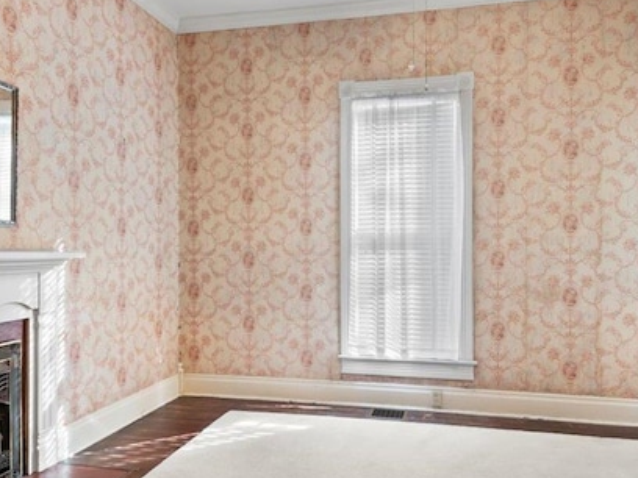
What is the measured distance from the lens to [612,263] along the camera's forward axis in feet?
12.8

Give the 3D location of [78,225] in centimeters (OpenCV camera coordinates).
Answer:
(-141, -8, 349)

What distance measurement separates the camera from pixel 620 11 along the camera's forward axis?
390 centimetres

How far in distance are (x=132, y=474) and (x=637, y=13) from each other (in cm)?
414

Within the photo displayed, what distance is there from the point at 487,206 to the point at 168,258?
2385 millimetres

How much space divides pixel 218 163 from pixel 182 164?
0.30 meters

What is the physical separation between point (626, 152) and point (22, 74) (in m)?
3.65

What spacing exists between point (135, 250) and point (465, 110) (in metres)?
2.48

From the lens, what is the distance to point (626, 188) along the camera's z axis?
3.88 meters

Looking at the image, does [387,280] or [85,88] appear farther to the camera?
[387,280]

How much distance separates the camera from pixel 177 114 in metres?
4.66

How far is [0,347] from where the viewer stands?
2.87m

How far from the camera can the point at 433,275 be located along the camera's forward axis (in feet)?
13.6

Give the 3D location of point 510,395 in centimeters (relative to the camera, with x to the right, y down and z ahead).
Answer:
(131, 108, 403)

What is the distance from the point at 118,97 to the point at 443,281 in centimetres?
251

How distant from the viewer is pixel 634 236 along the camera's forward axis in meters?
3.87

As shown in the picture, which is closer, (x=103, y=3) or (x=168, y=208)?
(x=103, y=3)

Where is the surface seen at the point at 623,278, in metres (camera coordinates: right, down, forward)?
(2.01, 0.26, 3.89)

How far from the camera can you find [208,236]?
15.2ft

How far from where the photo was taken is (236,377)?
4.56 meters
